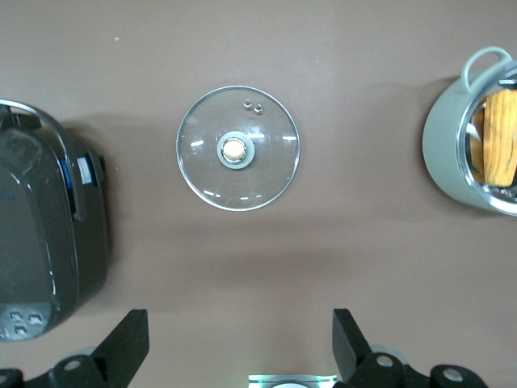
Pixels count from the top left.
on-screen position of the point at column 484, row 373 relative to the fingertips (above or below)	below
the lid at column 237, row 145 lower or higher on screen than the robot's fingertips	higher
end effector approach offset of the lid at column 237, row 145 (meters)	0.399
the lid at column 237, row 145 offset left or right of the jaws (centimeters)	3.1 to the left
